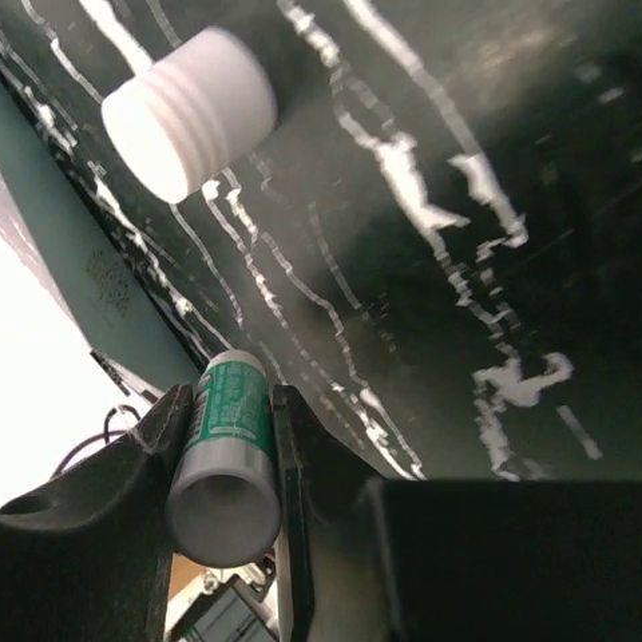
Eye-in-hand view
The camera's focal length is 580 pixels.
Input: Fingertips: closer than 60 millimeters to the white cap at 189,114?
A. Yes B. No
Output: B
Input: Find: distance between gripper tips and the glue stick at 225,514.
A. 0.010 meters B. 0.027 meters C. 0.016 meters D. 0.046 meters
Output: D
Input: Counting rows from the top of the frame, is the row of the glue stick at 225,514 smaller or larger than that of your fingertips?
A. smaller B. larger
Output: B
